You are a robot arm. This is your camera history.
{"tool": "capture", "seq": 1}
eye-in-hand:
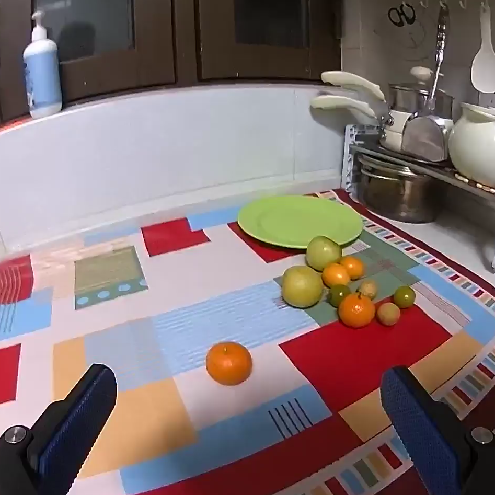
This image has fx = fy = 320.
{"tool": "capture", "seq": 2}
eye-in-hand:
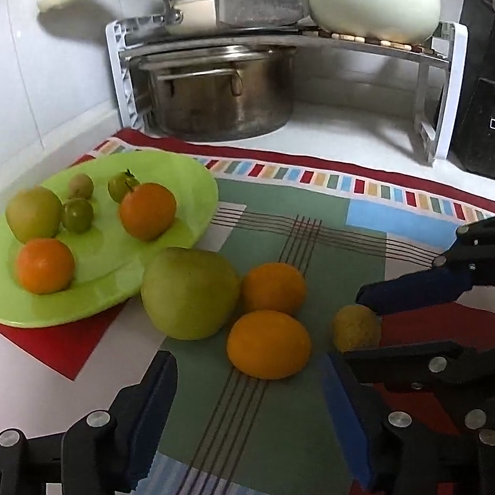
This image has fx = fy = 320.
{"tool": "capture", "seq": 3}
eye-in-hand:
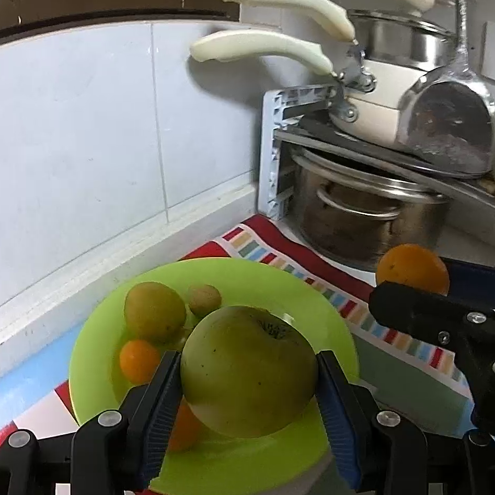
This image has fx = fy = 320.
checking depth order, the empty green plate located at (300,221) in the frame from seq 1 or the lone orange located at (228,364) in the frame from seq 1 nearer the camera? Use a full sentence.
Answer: Of the empty green plate located at (300,221) in the frame from seq 1 and the lone orange located at (228,364) in the frame from seq 1, the shallower in depth is the lone orange.
